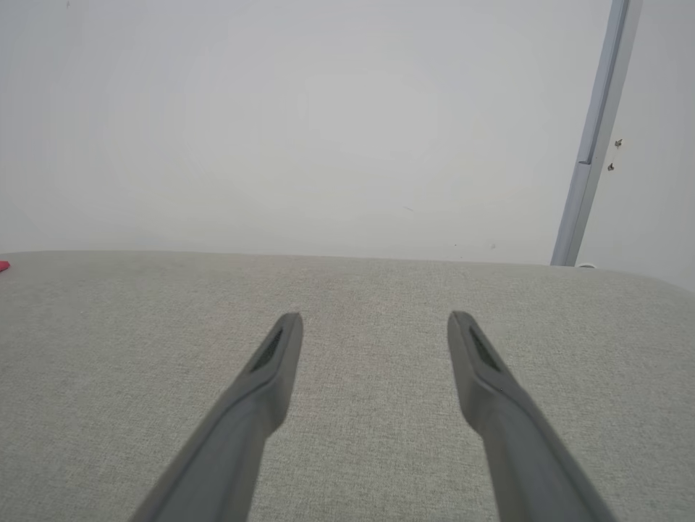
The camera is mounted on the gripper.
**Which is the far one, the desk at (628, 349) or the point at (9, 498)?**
the desk at (628, 349)

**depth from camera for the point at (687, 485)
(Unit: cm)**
about 19.3 cm

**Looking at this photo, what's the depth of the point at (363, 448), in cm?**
about 23.0 cm

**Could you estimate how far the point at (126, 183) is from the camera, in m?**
about 0.649 m

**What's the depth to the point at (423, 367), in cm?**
about 28.4 cm

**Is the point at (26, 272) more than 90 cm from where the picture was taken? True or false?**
false

